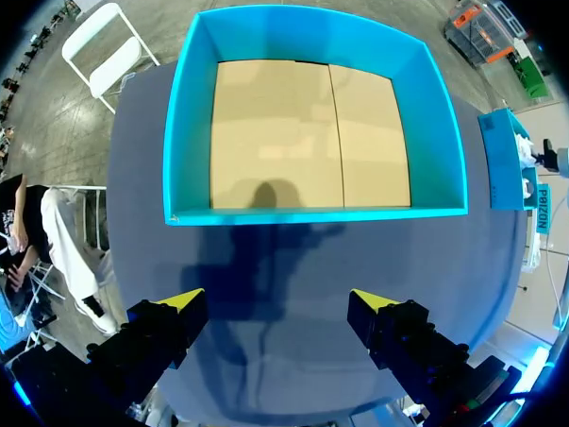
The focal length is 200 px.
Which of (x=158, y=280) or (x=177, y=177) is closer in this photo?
(x=177, y=177)

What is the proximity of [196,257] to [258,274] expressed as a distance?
10.6cm

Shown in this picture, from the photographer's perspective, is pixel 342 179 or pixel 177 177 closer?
pixel 177 177

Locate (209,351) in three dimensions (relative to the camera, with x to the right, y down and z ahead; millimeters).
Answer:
(-148, 277, 310)

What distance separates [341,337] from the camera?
330 mm

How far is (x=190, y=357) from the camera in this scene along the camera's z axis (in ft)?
1.005

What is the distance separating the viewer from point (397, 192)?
32.6 centimetres

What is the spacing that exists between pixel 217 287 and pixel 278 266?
111 millimetres

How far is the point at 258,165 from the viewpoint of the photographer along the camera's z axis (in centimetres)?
30.2

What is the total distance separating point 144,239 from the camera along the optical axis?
0.291 metres

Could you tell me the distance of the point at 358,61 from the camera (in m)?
0.283

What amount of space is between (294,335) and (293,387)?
6.82 inches

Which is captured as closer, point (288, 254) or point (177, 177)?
point (177, 177)

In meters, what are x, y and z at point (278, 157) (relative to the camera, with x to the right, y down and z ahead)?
(-0.009, -0.088, 0.304)

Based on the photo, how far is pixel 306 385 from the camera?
33.0 centimetres

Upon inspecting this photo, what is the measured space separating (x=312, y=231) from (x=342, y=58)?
330 mm

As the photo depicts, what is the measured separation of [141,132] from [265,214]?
31.6cm

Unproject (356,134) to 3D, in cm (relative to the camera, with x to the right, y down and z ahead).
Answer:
(12.6, -13.8, 31.5)

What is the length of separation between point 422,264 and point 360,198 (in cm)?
21.2

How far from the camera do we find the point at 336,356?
33.2 centimetres

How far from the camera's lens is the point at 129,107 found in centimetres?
27.4
